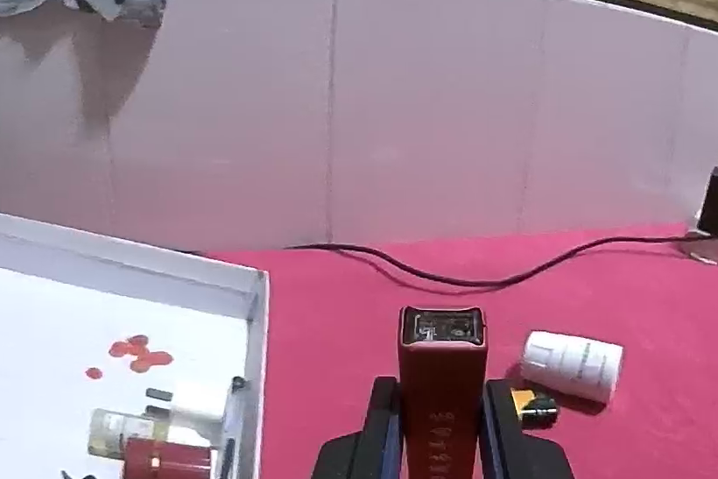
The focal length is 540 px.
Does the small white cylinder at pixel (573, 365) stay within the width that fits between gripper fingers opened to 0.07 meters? Yes.
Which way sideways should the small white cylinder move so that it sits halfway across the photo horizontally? Left.
